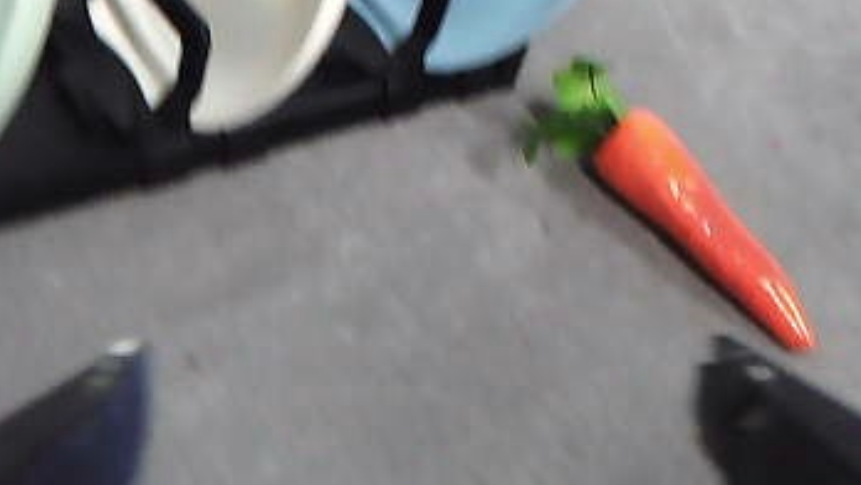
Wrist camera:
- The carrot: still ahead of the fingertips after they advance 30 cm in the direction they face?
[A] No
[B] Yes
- [B]
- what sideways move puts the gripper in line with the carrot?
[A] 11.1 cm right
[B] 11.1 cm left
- [A]
